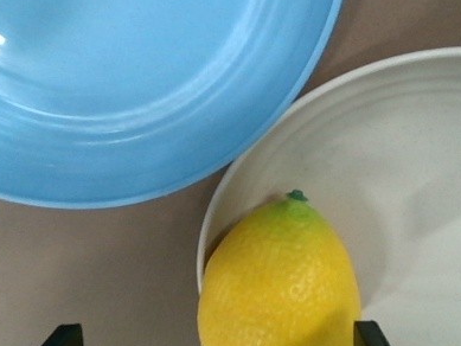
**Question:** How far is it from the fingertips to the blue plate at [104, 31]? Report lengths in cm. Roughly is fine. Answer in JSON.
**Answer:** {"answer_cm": 11}

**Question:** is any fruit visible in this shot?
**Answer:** Yes, there's a yellow lemon in view.

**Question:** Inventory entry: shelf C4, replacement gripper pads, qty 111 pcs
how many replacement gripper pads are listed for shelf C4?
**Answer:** 111 pcs

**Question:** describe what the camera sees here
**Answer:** A yellow lemon with a greenish stem end sits in a whitish dish next to a blue plate on a brownish surface, with dark gripper tips at the bottom edge.

